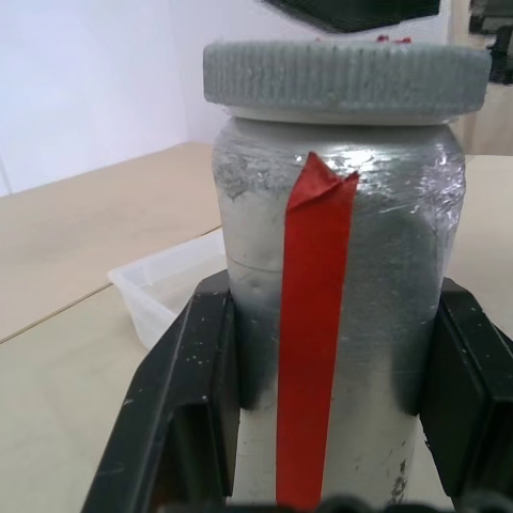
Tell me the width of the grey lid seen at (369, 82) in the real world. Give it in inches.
Roughly 0.4 in.
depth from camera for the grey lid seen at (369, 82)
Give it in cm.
Maybe 5.8 cm.
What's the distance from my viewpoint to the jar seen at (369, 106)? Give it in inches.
It's 2.3 in away.
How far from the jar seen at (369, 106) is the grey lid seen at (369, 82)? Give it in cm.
0.3 cm or so.
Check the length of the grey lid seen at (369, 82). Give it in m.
It measures roughly 0.043 m.
